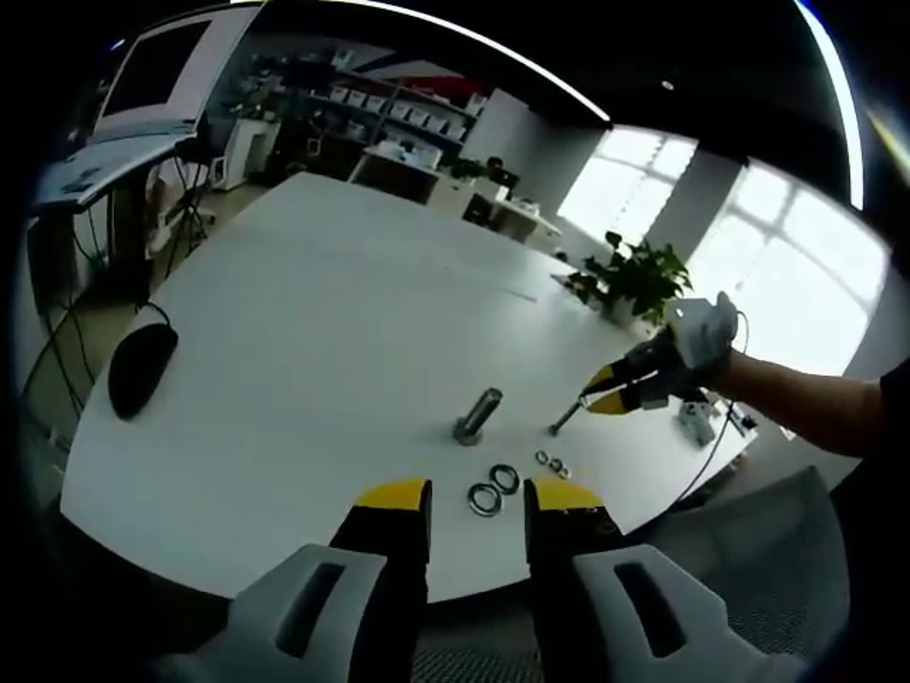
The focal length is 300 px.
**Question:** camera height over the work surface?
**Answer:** 23.4 centimetres

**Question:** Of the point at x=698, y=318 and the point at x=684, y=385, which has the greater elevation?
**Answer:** the point at x=698, y=318

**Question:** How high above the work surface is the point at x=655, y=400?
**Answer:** 13.1 centimetres

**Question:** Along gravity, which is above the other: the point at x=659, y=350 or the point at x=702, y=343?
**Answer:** the point at x=702, y=343

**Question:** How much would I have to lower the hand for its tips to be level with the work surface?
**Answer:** 13.1 centimetres

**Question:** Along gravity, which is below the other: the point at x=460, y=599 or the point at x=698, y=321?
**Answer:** the point at x=460, y=599

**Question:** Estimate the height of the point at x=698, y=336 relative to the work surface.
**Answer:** 21.7 centimetres

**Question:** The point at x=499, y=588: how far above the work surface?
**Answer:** 0.0 centimetres

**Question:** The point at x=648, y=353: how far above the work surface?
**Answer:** 15.6 centimetres

